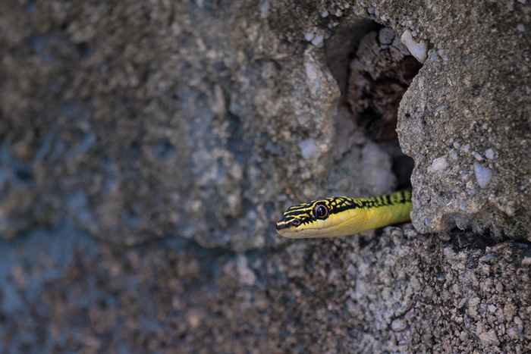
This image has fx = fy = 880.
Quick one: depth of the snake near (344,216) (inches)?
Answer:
Approximately 10.6 in
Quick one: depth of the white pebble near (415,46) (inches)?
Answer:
Approximately 10.0 in
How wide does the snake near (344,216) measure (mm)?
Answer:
Approximately 12 mm
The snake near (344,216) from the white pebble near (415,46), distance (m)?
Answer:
Approximately 0.055 m
